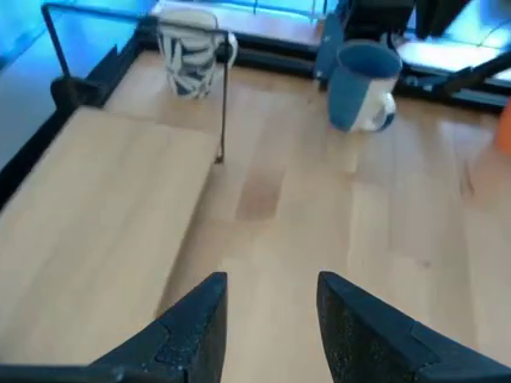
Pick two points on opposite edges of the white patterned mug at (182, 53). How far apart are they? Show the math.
Real span ≈ 7.6 cm
Endpoints: (161, 53), (215, 53)
Span in pixels = 215 − 161 = 54 px
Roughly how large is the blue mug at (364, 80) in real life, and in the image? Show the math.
Real span ≈ 11.8 cm
Endpoints: (357, 129), (370, 42)
Span in pixels = √((370 − 357)² + (129 − 42)²) = 88 px
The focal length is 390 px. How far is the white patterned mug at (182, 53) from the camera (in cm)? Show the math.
Depth = focal length × real span / span in pixels = 390 × 7.6 / 54 = 54.9 cm
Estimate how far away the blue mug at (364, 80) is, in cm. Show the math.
Depth = focal length × real span / span in pixels = 390 × 11.8 / 88 = 52.3 cm
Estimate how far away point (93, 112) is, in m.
0.503
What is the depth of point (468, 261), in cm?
45.6
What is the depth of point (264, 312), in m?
0.409
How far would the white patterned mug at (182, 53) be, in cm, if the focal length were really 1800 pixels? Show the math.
Depth = focal length × real span / span in pixels = 1800 × 7.6 / 54 = 253.3 cm
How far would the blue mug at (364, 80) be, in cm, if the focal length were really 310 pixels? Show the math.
Depth = focal length × real span / span in pixels = 310 × 11.8 / 88 = 41.6 cm
